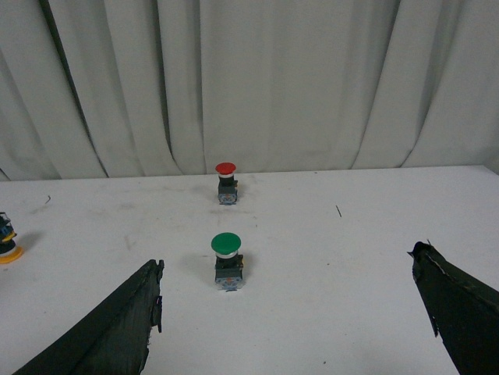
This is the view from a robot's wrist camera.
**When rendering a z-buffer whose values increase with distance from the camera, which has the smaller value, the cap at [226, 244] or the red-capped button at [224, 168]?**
the cap

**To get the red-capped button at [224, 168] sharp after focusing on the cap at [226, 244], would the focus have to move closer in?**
no

